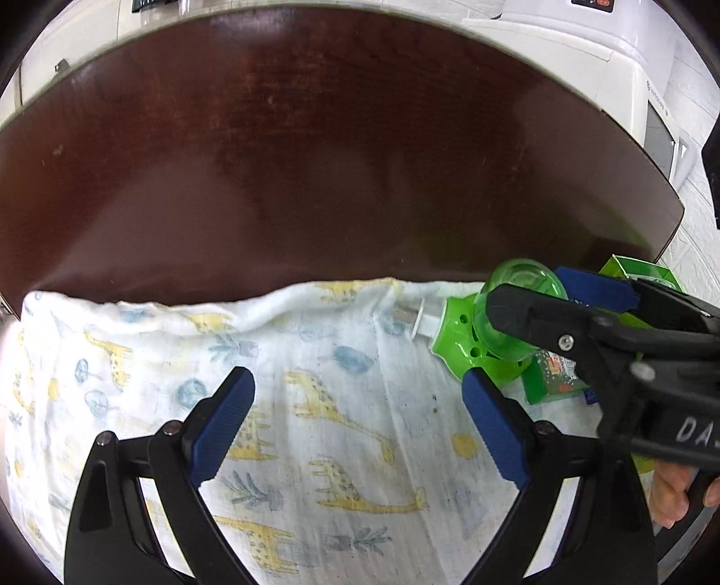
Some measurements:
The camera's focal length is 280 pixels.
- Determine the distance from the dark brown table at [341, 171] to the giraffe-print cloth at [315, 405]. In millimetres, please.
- 113 mm
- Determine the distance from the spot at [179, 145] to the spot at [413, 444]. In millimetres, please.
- 178 mm
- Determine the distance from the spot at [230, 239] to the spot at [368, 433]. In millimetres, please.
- 118 mm
